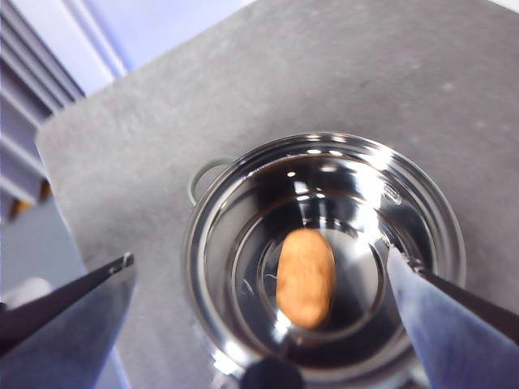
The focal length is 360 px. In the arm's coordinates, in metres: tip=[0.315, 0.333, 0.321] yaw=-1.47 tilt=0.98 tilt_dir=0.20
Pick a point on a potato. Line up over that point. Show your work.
Potato: at (306, 278)
Spot straight below the gripper: (297, 370)
Gap right in the image ≈ 0.013 m
Gap up in the image ≈ 0.070 m
Image right, in the arm's axes = (cos(yaw), sin(yaw)) = (cos(-1.47), sin(-1.47)) = (0.101, -0.995)
Image up, in the arm's axes = (-sin(yaw), cos(yaw)) = (0.995, 0.101)
Move = gap right * image right + gap up * image up = 0.013 * (0.101, -0.995) + 0.070 * (0.995, 0.101) = (0.071, -0.006) m
New position = tip + move = (0.315, 0.333) + (0.071, -0.006) = (0.386, 0.327) m
Distance to move = sqrt(0.071^2 + (-0.006)^2) = 0.071 m
Lined up before the move (within 0.02 m)? 0.071 >= 0.02, so no
